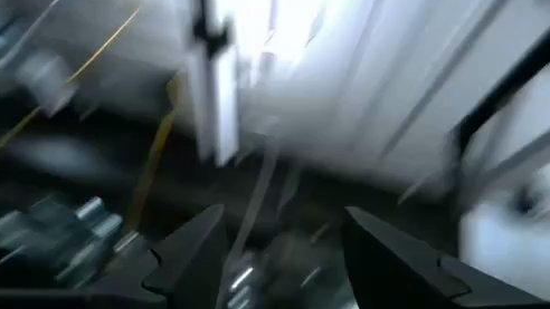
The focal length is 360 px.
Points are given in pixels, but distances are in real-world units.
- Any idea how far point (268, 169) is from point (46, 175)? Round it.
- Around 1.4 metres.
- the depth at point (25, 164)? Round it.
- Around 2.1 metres.
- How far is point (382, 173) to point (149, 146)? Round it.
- Around 1.4 metres.
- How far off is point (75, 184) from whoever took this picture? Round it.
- Around 2.1 metres.
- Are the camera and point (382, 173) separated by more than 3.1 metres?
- No.
